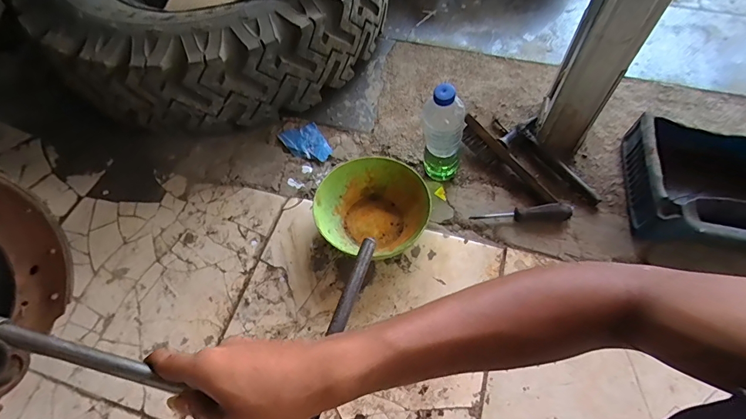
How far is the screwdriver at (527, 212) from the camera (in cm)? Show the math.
Edge pixels: (469, 216), (572, 214)
True size parallel to the image plane ≈ 18.1 cm
Apparent size = √((572 - 469)² + (216 - 214)²) = 103 px
Focal length ≈ 380 px
Depth = focal length · true size / apparent size = 380 · 18.1 / 103 = 66.8 cm
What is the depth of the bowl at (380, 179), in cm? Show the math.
Edge pixels: (312, 208), (431, 208)
True size parallel to the image plane ≈ 21.1 cm
Apparent size = 431 - 312 = 119 px
Depth = focal length · true size / apparent size = 380 · 21.1 / 119 = 67.4 cm
